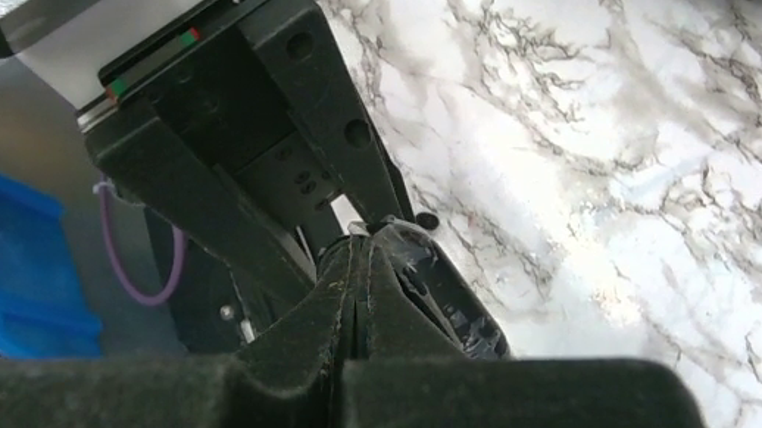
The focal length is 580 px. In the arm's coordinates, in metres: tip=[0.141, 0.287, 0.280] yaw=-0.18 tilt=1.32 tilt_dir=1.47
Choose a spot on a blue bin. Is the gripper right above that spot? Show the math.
Blue bin: at (34, 315)
Spot straight below the gripper: (501, 378)
Offset right in the picture ~ -0.328 m
Offset up in the picture ~ 0.050 m
Picture right, in the arm's axes = (cos(yaw), sin(yaw)) = (cos(-0.18), sin(-0.18)) = (0.984, -0.179)
Picture up, in the arm's axes = (-sin(yaw), cos(yaw)) = (0.179, 0.984)
Move = offset right * picture right + offset up * picture up = -0.328 * (0.984, -0.179) + 0.050 * (0.179, 0.984) = (-0.314, 0.108) m
Target = tip + move = (0.141, 0.287) + (-0.314, 0.108) = (-0.173, 0.395) m
Distance to move = sqrt((-0.314)**2 + 0.108**2) = 0.332 m
Lined up (within 0.02 m)? 0.332 >= 0.02, so no
